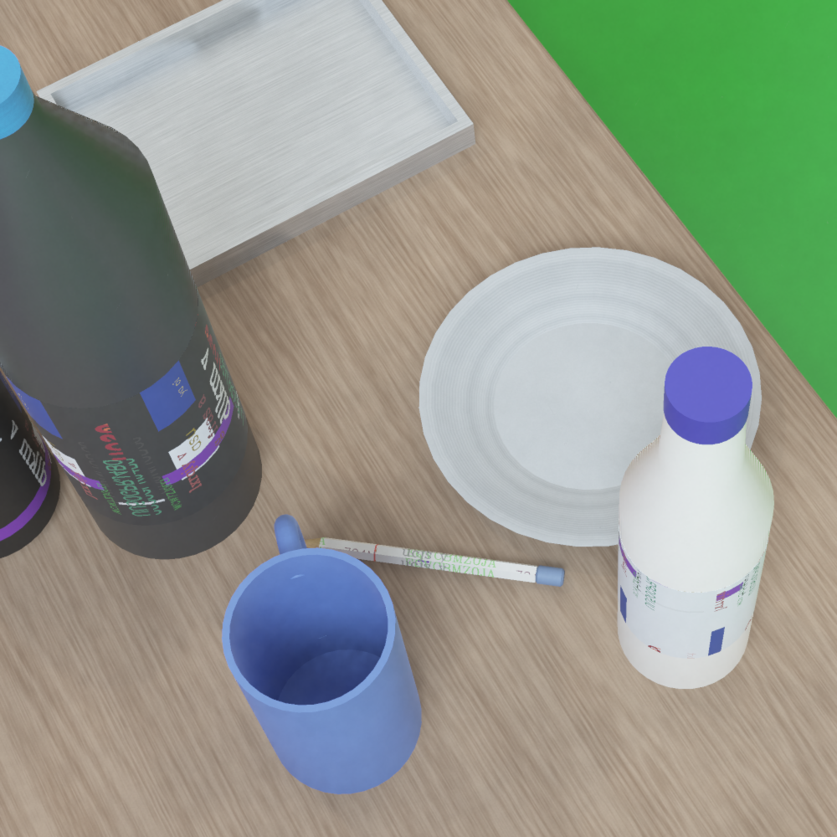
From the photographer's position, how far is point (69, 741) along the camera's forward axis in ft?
2.672

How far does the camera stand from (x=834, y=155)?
5.425 ft

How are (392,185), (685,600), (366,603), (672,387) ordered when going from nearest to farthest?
1. (672,387)
2. (685,600)
3. (366,603)
4. (392,185)

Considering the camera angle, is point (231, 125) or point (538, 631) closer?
point (538, 631)

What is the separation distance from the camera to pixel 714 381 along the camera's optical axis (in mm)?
609

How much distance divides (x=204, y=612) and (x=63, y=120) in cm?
28.7

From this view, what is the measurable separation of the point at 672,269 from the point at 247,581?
291mm

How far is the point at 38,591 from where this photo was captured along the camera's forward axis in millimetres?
851

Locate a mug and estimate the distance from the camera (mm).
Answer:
(320, 655), 818 mm

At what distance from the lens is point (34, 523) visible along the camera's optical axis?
33.47 inches

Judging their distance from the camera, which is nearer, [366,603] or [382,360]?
[366,603]

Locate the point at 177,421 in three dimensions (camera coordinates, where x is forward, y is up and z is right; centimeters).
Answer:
(75.1, -0.1, -10.2)

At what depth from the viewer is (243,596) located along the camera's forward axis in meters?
0.718

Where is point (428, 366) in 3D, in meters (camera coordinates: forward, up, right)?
(0.869, 0.026, 0.005)

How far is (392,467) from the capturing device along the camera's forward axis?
0.865 m

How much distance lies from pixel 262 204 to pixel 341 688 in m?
0.277

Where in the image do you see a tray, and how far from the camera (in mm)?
(271, 118), 969 mm

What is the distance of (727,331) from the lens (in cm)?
86.4

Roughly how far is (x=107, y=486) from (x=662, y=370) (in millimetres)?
278
